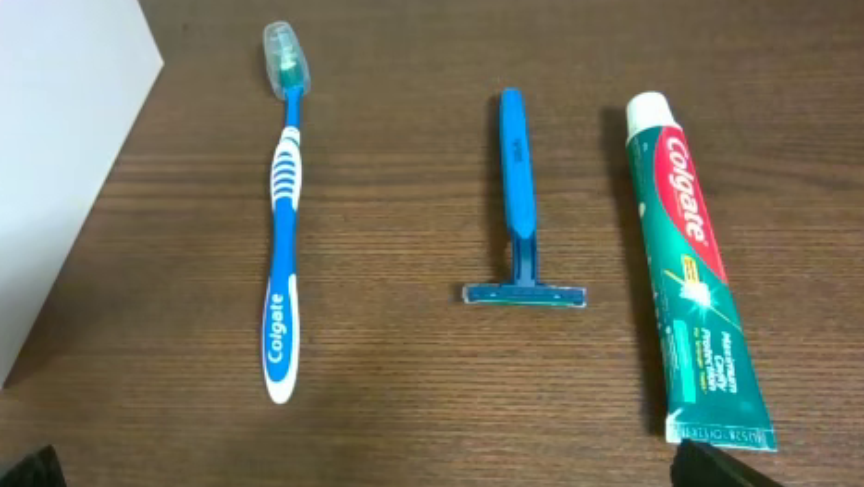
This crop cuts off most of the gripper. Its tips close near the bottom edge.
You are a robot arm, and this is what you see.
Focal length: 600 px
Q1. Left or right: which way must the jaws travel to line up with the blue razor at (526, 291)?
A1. right

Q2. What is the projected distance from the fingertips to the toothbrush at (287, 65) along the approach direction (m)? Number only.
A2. 0.23

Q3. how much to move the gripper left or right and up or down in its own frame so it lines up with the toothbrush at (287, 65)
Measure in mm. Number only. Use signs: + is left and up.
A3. [33, 36]

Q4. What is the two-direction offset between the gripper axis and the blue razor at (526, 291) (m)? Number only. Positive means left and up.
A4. [-0.06, -0.03]

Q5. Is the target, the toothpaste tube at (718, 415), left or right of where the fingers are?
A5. right

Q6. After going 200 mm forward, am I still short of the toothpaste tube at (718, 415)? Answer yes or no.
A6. no

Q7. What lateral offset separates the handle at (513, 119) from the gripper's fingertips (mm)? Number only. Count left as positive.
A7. -68

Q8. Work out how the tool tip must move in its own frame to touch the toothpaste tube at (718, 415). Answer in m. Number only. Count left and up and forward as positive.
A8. [-0.11, -0.05, 0.08]

